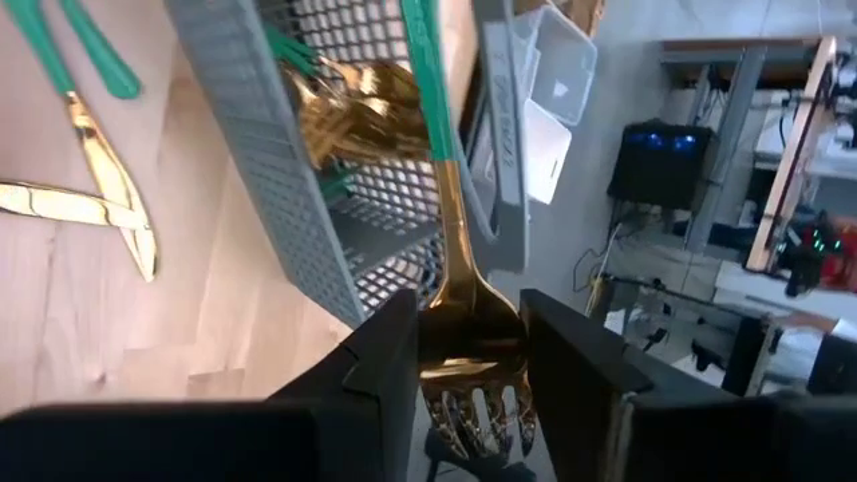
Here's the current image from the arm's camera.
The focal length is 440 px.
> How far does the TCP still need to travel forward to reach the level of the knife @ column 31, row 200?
around 0.156 meters
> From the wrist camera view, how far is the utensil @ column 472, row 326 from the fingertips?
around 0.007 meters
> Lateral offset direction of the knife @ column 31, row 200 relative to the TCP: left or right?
left
